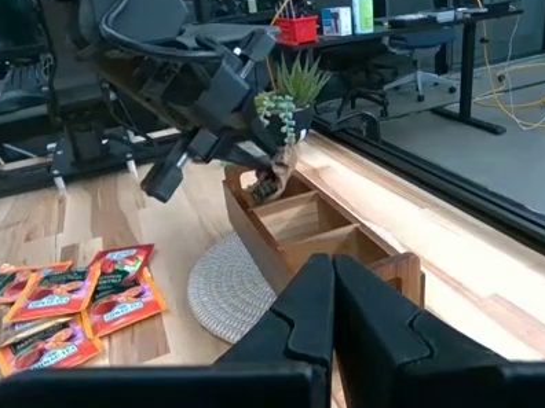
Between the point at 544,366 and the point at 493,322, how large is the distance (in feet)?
1.062

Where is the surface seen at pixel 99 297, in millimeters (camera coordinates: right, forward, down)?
(-154, 406, 83)

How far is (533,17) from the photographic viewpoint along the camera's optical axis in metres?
4.722

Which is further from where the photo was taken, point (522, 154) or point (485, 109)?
point (485, 109)

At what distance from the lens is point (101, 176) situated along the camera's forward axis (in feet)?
2.339

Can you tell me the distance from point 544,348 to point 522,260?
0.343 ft

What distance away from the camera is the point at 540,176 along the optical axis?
236.6cm

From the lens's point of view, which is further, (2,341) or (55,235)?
(55,235)

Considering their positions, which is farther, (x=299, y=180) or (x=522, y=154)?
(x=522, y=154)

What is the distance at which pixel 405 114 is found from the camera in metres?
3.641

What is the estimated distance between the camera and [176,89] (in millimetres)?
352

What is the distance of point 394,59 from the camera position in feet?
11.445

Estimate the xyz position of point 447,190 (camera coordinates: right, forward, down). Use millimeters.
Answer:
(198, 491, -16)

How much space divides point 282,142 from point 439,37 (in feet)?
9.623

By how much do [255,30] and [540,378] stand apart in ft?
1.336

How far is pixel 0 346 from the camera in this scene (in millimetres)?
366

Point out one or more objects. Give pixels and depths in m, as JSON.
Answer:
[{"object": "small potted plant", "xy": [289, 84], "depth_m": 0.712}, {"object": "round woven mat", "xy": [231, 283], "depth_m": 0.396}]

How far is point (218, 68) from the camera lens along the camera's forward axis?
334 millimetres
